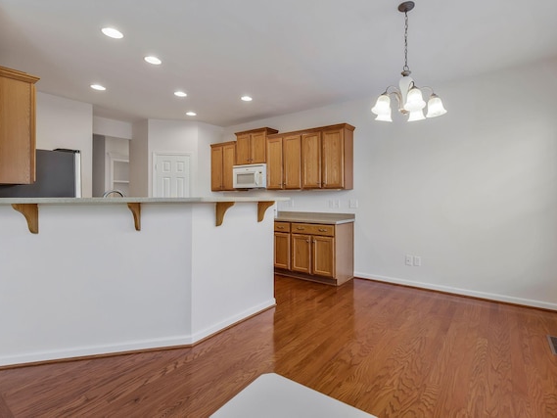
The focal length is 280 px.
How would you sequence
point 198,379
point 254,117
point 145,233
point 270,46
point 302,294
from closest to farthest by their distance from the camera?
point 198,379, point 145,233, point 270,46, point 302,294, point 254,117

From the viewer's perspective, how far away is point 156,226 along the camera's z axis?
2264 millimetres

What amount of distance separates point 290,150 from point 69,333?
3437mm

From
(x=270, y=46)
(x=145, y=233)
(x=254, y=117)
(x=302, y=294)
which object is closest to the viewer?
(x=145, y=233)

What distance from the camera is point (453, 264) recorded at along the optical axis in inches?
133

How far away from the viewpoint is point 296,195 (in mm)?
4807

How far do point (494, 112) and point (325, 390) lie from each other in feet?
11.0

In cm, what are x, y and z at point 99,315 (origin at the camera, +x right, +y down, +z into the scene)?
(-133, 79, 218)

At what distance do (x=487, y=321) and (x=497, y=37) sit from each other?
2.62 m

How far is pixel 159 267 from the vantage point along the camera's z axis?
2279 mm

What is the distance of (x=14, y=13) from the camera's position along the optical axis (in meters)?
2.35

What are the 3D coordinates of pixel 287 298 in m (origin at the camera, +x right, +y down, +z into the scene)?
(0.11, 1.05, 3.36)

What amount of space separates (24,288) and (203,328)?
1.26 m

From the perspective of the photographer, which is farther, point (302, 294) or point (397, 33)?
point (302, 294)

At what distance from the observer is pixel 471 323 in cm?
259

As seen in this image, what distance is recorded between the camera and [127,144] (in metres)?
6.57

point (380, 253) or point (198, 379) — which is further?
point (380, 253)

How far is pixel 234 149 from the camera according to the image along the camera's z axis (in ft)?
17.6

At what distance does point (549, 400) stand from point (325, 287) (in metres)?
2.37

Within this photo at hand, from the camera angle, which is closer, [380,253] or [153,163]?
[380,253]

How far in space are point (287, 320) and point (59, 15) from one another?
3.22 m

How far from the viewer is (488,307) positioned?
9.67 feet

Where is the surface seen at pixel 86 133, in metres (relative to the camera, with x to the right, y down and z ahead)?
(-2.96, -1.17, 4.55)
